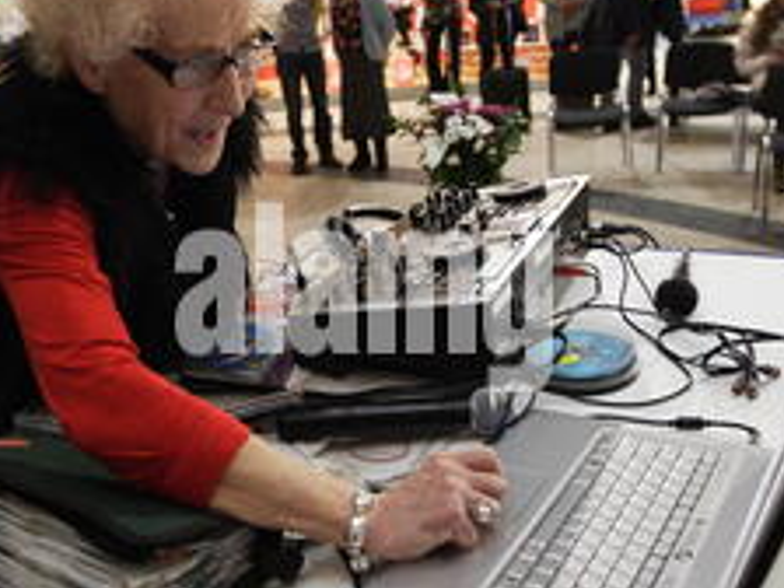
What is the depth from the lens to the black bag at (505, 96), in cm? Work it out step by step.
Opposite edges: (522, 66), (522, 117)
Real size parallel to the image plane ≈ 25.9 cm
Size in pixels = 117 - 66 = 51 px
Focal length ≈ 870 px
Distance = focal length × real size / size in pixels = 870 × 25.9 / 51 = 441.8 cm
